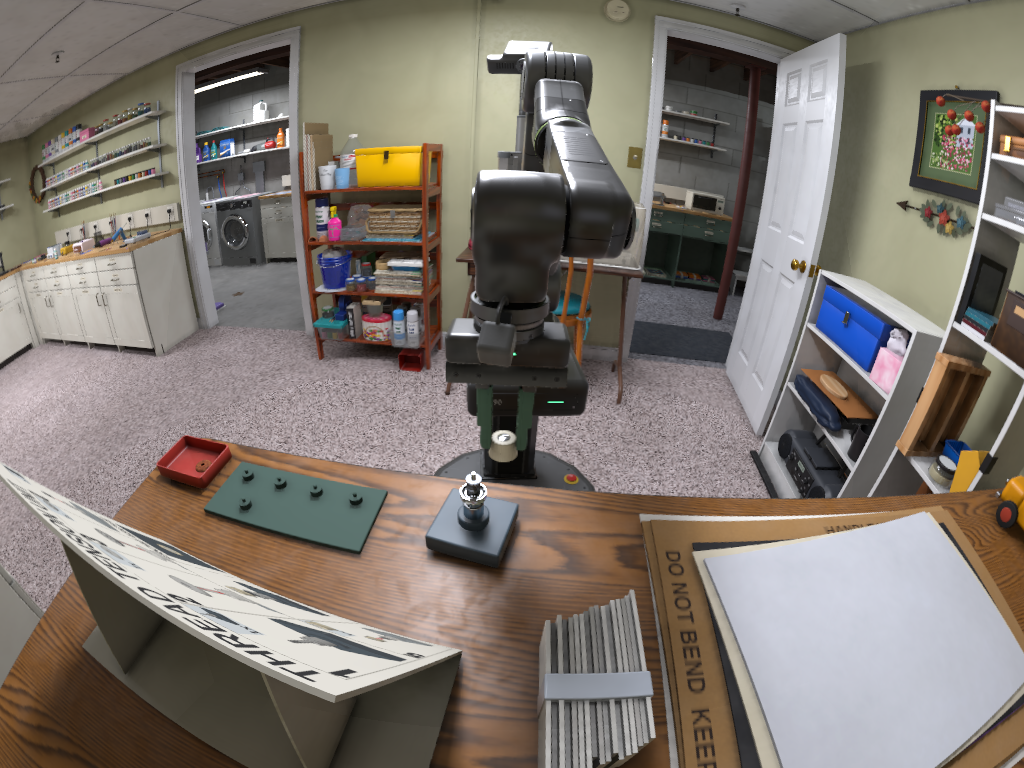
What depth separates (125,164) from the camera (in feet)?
7.447

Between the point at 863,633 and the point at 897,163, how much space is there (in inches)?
76.66

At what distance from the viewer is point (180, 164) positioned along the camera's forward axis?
2.274 m

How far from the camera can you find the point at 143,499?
48.6 centimetres

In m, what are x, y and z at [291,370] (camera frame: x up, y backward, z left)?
(0.081, -2.422, 1.325)

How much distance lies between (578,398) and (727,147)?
459.4cm

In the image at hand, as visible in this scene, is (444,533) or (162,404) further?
(162,404)

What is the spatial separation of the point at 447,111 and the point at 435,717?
2546 millimetres

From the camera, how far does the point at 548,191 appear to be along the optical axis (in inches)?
12.22

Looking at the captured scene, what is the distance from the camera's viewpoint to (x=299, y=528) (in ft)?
1.601

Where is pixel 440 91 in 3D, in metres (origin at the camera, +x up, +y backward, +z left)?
(1.609, -2.033, 0.393)

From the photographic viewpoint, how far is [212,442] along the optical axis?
23.16 inches

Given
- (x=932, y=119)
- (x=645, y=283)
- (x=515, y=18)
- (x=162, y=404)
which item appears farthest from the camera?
(x=645, y=283)

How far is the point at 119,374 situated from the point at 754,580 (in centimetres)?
358.0

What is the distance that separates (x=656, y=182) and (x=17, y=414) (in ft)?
20.360

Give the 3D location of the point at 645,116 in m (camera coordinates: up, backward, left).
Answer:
(1.439, -1.994, -0.718)

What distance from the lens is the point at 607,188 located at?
12.78 inches

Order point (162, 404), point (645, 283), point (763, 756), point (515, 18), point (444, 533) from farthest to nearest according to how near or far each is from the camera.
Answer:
point (645, 283), point (162, 404), point (515, 18), point (444, 533), point (763, 756)

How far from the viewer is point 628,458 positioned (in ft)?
6.205

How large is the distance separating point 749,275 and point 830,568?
2470mm

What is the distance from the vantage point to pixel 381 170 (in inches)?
78.32

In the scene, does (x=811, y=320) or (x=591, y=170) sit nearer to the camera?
(x=591, y=170)

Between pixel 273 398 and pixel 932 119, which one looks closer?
pixel 932 119
